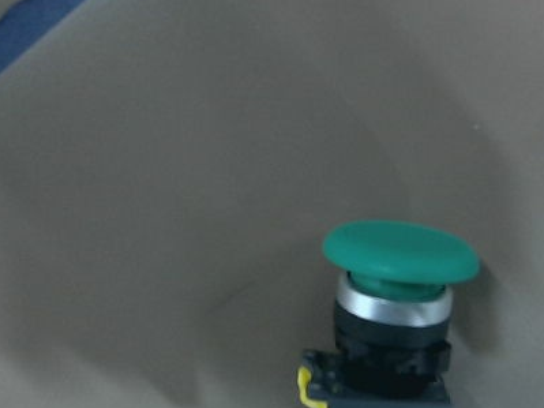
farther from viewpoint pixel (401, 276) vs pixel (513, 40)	Pixel (513, 40)
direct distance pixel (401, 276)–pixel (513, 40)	0.07 metres
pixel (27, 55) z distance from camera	0.16 metres
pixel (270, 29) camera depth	0.16 metres
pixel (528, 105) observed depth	0.16 metres
